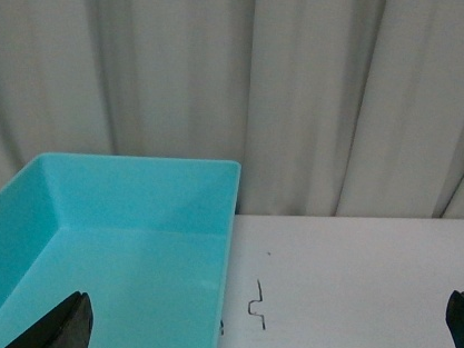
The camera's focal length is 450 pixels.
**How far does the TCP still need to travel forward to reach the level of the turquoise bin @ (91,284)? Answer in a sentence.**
Moving straight along its axis, the tool tip reaches the level of the turquoise bin @ (91,284) after 11.4 inches.

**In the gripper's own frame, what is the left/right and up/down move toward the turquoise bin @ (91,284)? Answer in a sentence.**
Aligning the claw with the turquoise bin @ (91,284) in the tool frame takes 5.9 inches left and 9.6 inches down.

